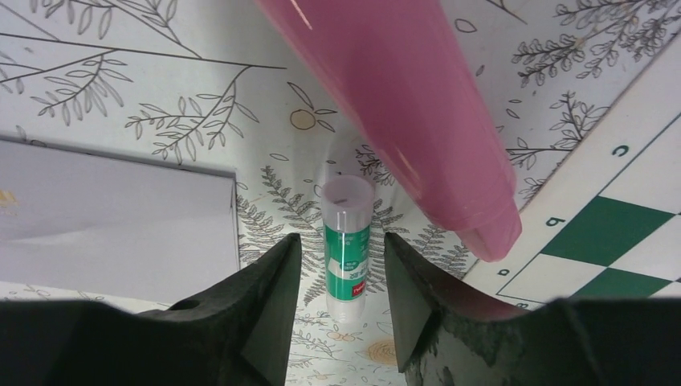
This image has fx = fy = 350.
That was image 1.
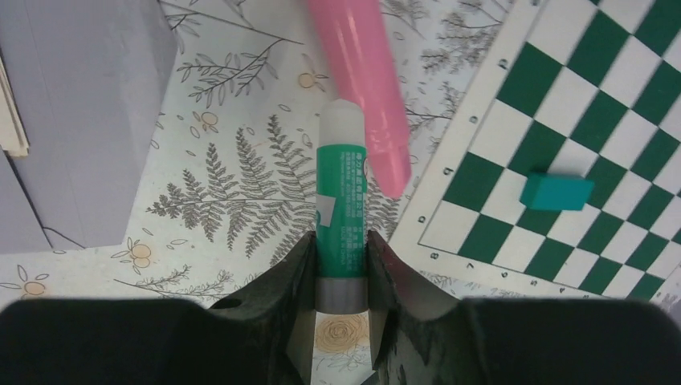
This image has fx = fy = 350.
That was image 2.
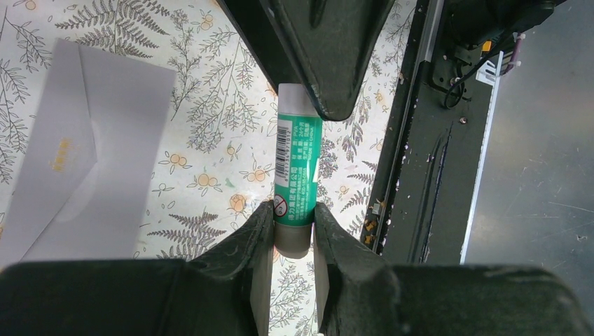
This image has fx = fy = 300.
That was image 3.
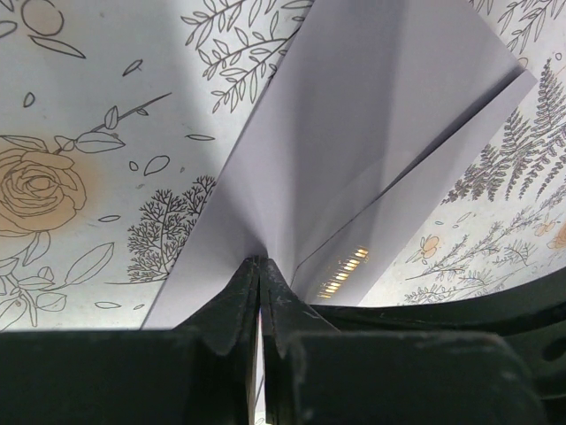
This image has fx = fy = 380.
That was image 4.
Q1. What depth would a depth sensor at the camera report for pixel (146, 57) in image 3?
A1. Approximately 313 mm.

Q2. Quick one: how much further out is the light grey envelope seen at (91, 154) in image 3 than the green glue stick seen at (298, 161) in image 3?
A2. Approximately 171 mm.

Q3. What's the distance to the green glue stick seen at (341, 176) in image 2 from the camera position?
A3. Approximately 126 mm.

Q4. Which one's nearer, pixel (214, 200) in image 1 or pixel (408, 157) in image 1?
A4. Pixel (408, 157) in image 1.

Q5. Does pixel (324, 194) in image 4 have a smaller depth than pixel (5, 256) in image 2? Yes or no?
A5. Yes.

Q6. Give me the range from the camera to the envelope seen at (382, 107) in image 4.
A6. Approximately 135 mm.

